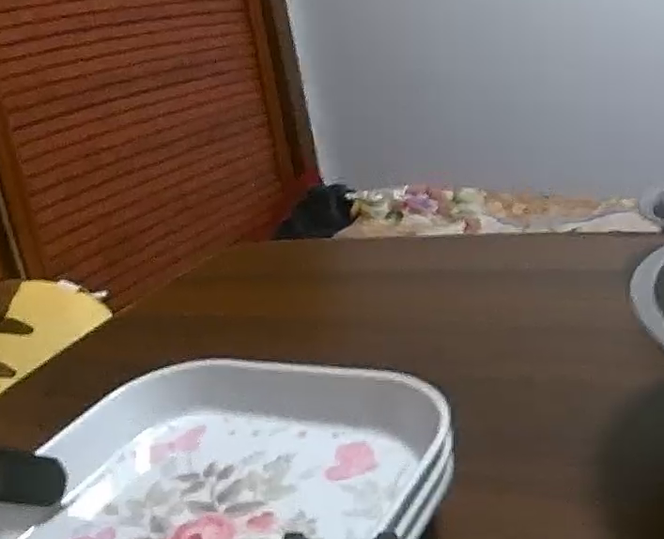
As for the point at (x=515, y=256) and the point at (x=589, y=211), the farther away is the point at (x=589, y=211).
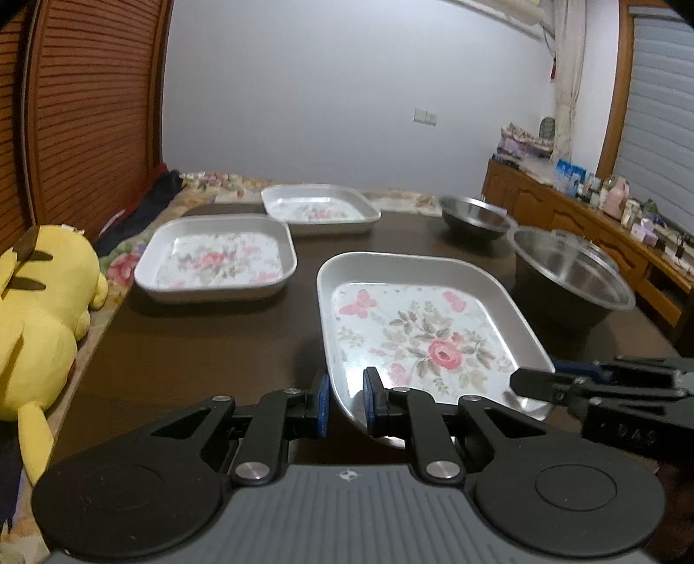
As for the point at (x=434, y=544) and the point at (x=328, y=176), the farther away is the point at (x=328, y=176).
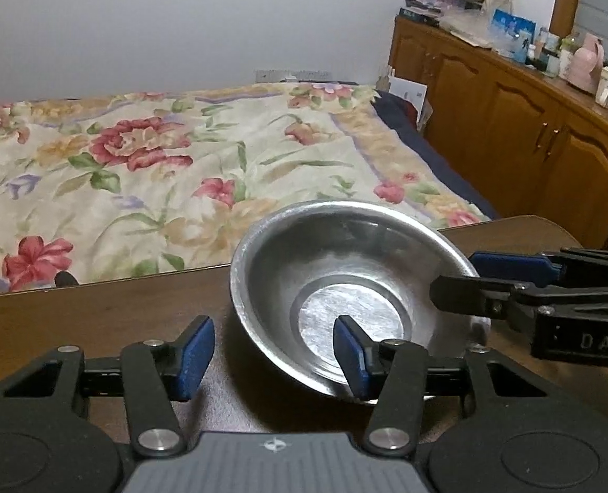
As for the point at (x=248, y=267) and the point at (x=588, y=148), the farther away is the point at (x=588, y=148).
